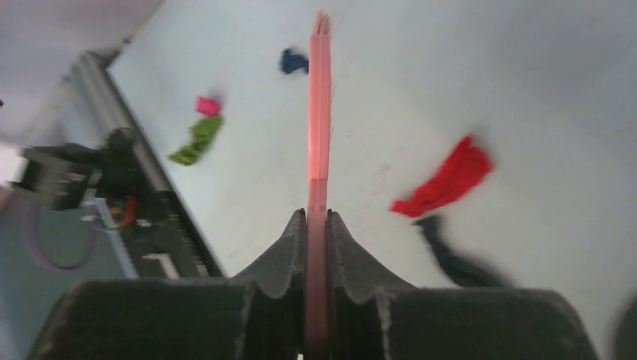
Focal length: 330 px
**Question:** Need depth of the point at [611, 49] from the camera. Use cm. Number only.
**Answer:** 31.7

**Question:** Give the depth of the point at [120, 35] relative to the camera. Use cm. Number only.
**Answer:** 65.6

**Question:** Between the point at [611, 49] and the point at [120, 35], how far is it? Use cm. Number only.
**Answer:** 79.3

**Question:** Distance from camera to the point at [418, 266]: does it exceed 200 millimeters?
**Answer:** yes

